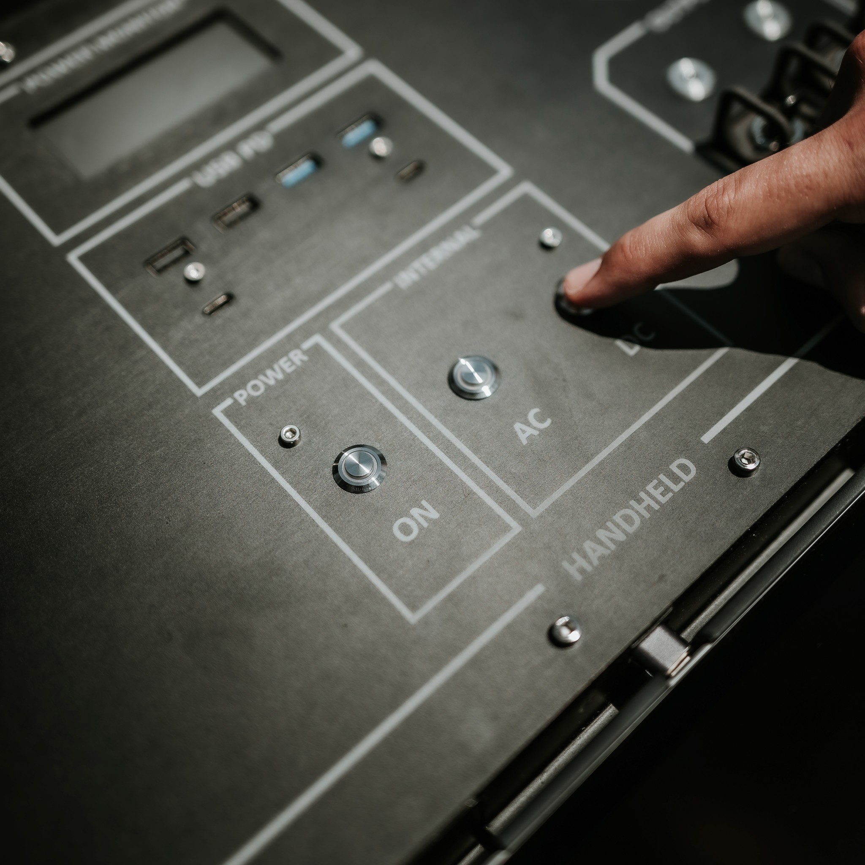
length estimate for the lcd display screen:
68 millimeters
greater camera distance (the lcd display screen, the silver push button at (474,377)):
the lcd display screen
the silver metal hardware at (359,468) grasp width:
14 millimeters
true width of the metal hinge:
12 millimeters
